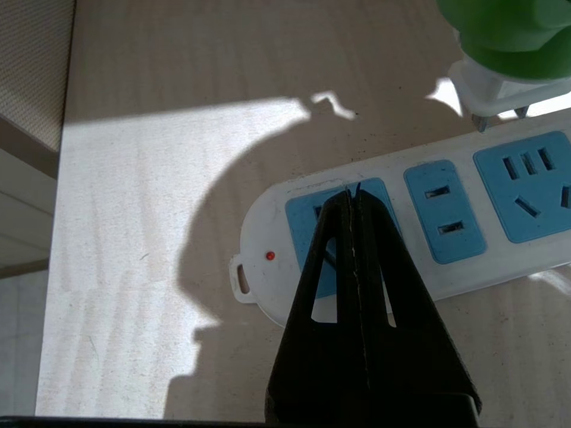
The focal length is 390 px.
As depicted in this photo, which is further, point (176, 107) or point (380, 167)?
point (176, 107)

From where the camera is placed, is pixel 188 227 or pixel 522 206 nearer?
pixel 522 206

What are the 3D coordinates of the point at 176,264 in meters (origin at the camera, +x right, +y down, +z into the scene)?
(-0.045, 0.021, 0.167)

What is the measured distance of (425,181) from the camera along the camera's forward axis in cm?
14.2

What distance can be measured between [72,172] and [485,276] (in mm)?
178

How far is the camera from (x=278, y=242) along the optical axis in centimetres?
15.2

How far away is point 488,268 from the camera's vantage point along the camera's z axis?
12.9 cm

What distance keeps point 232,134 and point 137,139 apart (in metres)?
0.043

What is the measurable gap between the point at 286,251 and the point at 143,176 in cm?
7.6

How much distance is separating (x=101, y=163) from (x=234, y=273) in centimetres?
8.1

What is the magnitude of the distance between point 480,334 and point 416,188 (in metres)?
0.059

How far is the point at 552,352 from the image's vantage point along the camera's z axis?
0.441 ft

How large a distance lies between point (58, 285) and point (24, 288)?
97.5 centimetres

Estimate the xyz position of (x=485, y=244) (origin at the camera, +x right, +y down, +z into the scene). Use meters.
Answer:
(0.070, 0.011, 0.131)

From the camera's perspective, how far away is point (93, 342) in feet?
0.539

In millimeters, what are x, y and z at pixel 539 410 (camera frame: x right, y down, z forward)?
(92, 71, 132)

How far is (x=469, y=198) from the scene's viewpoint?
137 mm

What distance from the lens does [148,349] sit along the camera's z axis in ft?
0.524

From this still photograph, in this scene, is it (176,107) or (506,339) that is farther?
(176,107)

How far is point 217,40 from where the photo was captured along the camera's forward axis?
0.194 metres

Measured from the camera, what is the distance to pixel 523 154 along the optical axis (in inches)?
5.42
